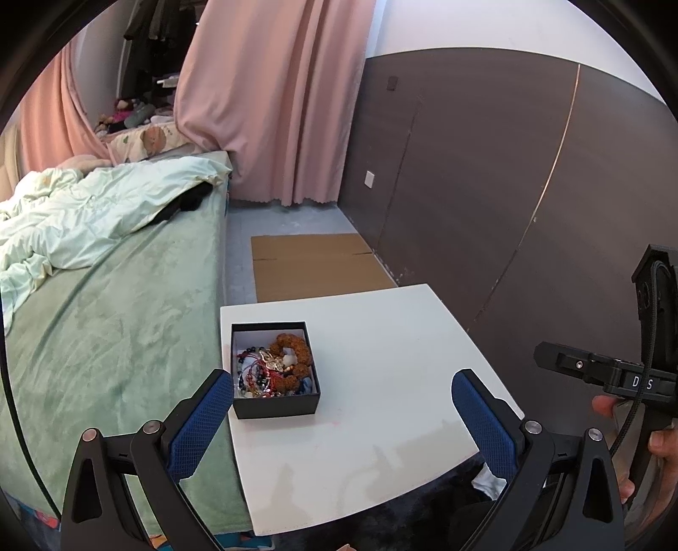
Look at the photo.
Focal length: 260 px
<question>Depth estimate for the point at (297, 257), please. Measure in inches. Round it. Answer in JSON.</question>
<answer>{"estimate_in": 53}</answer>
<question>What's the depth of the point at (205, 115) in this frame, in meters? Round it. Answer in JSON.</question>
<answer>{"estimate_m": 1.08}</answer>
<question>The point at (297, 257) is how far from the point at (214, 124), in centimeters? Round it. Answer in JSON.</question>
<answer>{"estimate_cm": 96}</answer>
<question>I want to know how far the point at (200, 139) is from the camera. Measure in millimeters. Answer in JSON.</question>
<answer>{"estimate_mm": 1160}</answer>
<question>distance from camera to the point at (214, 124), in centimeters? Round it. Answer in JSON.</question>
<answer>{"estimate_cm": 115}</answer>
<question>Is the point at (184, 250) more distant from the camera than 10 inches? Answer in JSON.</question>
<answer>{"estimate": true}</answer>
